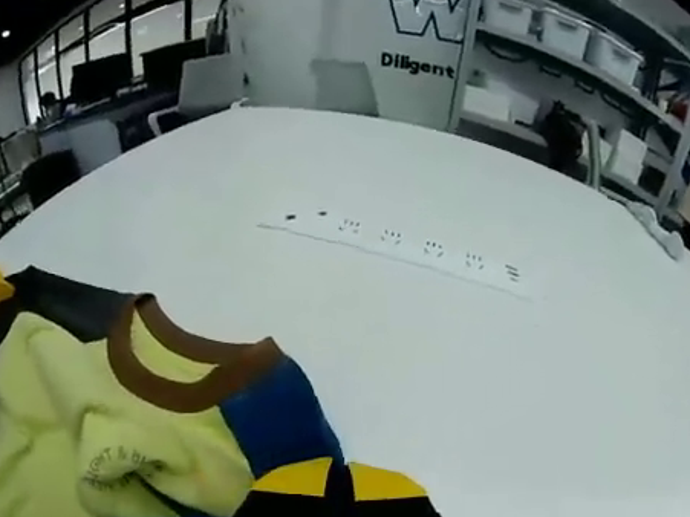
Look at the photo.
farther item, the spot at <120, 415> vs the collar at pixel <184, 352>:
The collar at pixel <184, 352>.
Distance (the collar at pixel <184, 352>, the spot at <259, 490>):
13 cm.
line length the spot at <302, 231> to the spot at <522, 236>:
27 cm.
3D distance between the spot at <120, 415> and the spot at <326, 135>:
60 cm.
